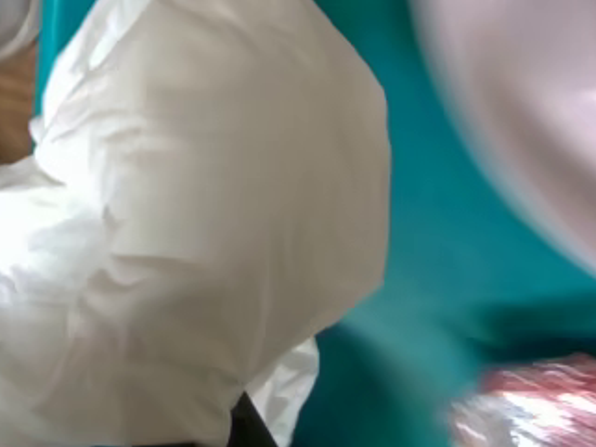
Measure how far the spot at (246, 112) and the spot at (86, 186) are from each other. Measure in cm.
My estimate is 2.3 cm.
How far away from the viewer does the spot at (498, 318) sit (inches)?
Its depth is about 6.4 in.
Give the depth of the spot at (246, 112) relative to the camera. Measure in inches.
It's 3.2 in away.
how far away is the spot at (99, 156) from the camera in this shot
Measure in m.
That's 0.075 m.
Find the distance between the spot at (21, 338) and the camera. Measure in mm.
It's about 76 mm away.
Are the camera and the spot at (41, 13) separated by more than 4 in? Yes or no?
yes
